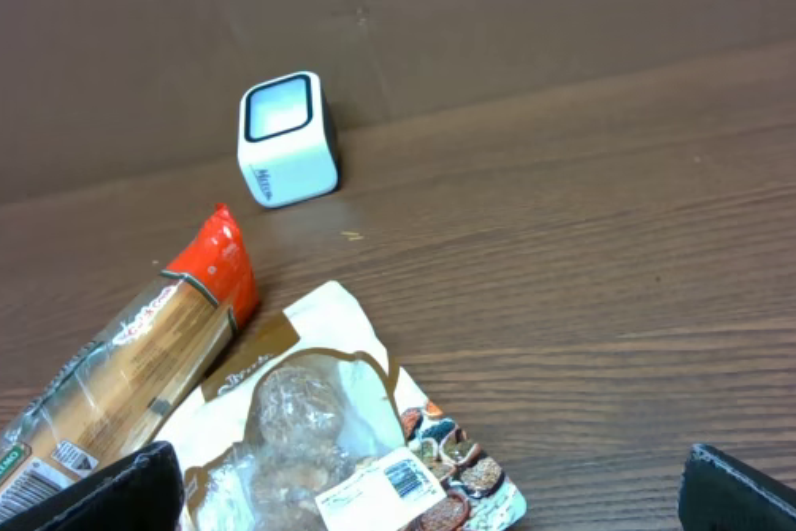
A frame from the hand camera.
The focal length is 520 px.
Tell me: left or right, which way does the printed barcode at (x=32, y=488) have to move in this photo to be in line with the gripper?
Options: left | right
-> right
To reach the packet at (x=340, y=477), does the printed barcode need to go left or right, judging by the image?
Options: right | left
-> right
Gripper should approach the printed barcode. Up or down in the image?
Options: down | up
-> down
